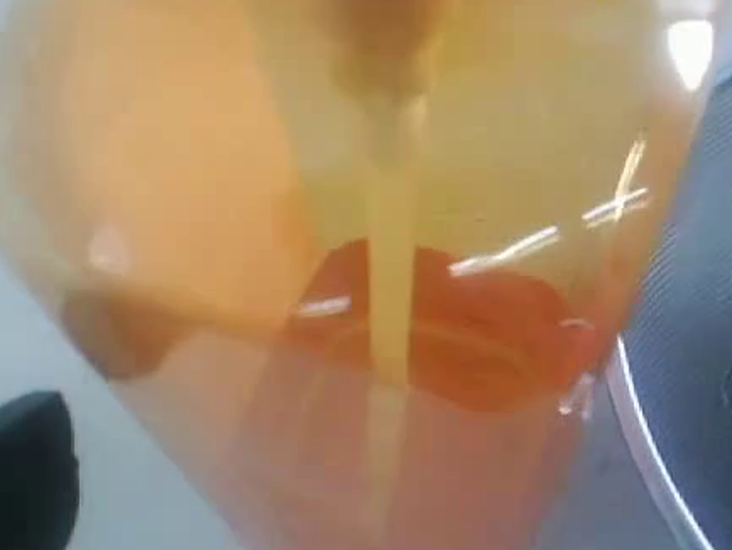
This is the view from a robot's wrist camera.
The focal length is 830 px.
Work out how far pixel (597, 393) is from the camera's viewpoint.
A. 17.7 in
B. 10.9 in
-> B
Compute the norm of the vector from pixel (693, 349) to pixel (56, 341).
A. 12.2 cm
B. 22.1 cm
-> B
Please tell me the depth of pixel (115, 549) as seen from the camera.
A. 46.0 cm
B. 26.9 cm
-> B
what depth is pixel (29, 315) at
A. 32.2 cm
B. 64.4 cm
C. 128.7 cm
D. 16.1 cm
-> A
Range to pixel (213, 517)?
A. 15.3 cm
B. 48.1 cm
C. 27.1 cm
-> C
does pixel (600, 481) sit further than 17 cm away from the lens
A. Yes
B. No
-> A
